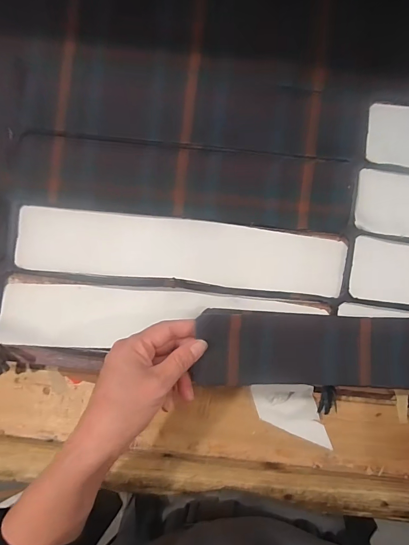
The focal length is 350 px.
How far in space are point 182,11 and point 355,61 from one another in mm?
197

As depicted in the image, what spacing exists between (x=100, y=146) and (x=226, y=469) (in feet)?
1.281

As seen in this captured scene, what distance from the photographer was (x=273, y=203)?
39.8 cm

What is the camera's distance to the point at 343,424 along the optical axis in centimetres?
39.0

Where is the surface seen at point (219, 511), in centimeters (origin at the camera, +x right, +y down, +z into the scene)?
(1.6, 24.6, 32.7)

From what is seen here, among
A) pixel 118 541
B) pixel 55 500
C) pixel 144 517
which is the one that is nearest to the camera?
pixel 55 500

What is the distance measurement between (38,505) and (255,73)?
0.460 metres

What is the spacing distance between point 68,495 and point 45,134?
1.205 feet

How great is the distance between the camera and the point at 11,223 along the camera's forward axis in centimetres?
42.7

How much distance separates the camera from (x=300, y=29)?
418 mm

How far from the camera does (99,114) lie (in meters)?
0.432

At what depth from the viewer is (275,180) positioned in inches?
15.77

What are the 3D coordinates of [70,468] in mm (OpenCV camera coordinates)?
(-101, 153, 263)

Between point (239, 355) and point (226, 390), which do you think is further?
point (226, 390)

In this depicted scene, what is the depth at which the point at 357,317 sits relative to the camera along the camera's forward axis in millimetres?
356

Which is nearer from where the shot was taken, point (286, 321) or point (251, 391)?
point (286, 321)

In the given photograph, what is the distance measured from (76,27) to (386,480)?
2.027 feet

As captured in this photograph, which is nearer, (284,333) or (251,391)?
(284,333)

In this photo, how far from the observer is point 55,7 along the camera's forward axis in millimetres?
452

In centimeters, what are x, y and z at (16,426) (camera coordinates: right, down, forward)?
(-22.3, 19.0, 42.7)

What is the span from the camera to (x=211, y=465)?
0.381 meters

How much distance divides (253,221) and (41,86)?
0.274 metres

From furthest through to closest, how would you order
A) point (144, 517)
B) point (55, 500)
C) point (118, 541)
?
1. point (118, 541)
2. point (144, 517)
3. point (55, 500)
